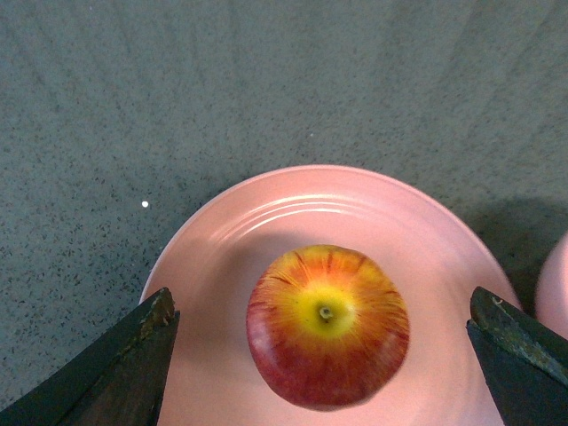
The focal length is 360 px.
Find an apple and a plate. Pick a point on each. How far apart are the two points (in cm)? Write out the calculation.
Apple: at (328, 330), depth: about 13.5 cm
Plate: at (287, 209), depth: about 22.8 cm
Difference in the image plane: about 5.1 cm
Depth difference = 22.8 - 13.5 = 9.3 cm
Distance = sqrt(difference in the image plane^2 + depth difference^2) = sqrt(5.1^2 + 9.3^2) = 10.6 cm
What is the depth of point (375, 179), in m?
0.225
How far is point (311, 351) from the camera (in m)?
0.132
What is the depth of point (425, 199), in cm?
21.6
